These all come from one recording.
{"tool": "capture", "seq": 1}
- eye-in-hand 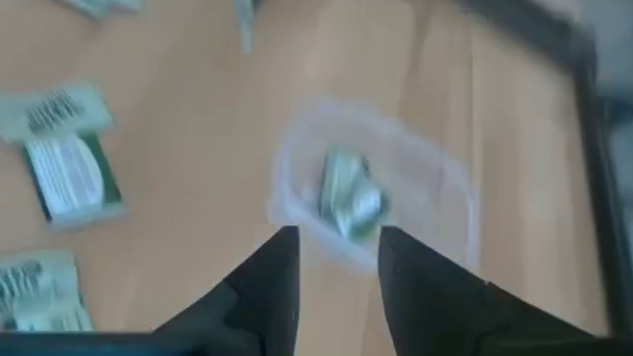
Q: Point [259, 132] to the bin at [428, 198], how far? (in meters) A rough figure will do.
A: 0.15 m
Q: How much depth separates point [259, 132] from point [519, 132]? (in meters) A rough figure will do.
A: 0.15 m
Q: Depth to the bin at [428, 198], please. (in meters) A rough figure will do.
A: 0.36 m
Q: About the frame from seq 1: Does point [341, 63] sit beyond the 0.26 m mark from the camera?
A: yes
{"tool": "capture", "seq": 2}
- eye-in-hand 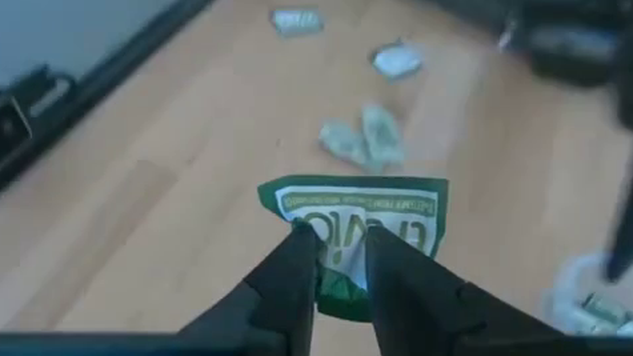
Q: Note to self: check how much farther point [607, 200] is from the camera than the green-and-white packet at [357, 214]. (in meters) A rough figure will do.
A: 0.31 m
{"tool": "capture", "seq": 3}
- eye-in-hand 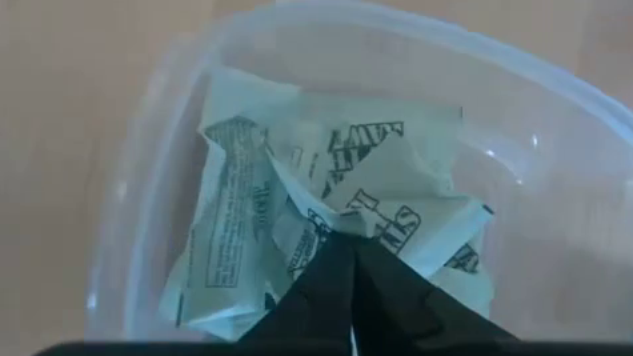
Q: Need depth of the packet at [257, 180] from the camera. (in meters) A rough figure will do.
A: 0.11 m
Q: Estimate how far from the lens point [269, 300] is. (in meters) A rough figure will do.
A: 0.10 m
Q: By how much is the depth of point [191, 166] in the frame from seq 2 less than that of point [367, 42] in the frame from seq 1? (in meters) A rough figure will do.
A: 0.08 m
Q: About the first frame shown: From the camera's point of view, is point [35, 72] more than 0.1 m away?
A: yes
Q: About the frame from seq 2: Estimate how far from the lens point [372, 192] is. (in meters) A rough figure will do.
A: 0.11 m
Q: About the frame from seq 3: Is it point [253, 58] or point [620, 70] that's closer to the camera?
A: point [253, 58]
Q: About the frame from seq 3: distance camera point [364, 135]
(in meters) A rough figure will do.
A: 0.12 m
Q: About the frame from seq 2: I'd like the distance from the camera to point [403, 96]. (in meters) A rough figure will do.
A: 0.43 m
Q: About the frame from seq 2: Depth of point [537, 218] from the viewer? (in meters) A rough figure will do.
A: 0.38 m
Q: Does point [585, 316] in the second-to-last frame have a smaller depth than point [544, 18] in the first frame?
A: yes
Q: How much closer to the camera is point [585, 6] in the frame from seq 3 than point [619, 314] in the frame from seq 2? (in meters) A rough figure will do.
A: 0.15 m
